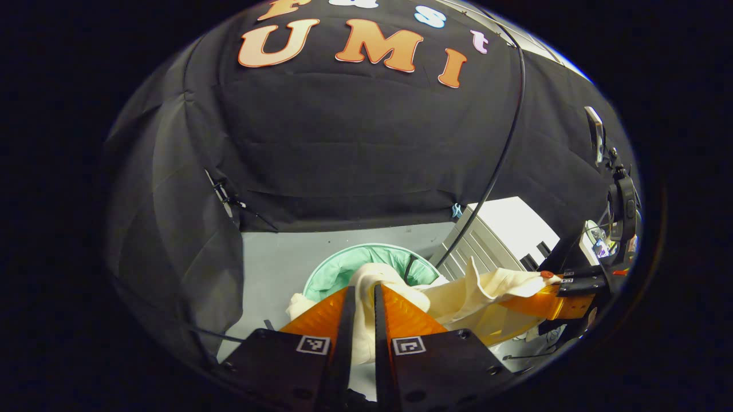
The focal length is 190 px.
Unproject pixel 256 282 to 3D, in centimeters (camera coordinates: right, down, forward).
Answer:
(-59.2, 46.4, 78.9)

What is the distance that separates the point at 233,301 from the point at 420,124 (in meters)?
1.340

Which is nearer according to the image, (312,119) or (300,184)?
(312,119)

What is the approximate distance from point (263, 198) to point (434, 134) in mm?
944

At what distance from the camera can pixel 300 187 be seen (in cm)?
86.5

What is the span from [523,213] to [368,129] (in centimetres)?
85.1

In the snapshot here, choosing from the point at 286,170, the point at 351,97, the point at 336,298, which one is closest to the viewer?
the point at 336,298

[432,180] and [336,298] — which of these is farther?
[432,180]

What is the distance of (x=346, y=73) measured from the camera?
506 mm

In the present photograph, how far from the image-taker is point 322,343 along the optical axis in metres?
0.059

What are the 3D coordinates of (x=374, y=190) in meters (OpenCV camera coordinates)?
(0.044, -0.103, 0.973)

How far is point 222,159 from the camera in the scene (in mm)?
636

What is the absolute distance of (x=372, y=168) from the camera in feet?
2.822

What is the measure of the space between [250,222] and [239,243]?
172 mm

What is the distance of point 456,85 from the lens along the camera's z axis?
574 millimetres

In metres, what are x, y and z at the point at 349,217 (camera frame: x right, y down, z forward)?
(-0.098, 0.068, 1.100)

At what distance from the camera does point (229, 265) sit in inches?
27.74

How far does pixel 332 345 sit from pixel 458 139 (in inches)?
39.77

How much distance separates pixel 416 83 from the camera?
0.562m

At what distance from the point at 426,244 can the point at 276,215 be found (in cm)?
97.8

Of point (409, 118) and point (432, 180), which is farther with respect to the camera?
point (432, 180)

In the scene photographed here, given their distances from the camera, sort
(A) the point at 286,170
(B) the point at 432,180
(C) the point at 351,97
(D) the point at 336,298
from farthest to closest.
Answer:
1. (B) the point at 432,180
2. (A) the point at 286,170
3. (C) the point at 351,97
4. (D) the point at 336,298

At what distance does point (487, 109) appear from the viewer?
0.663m
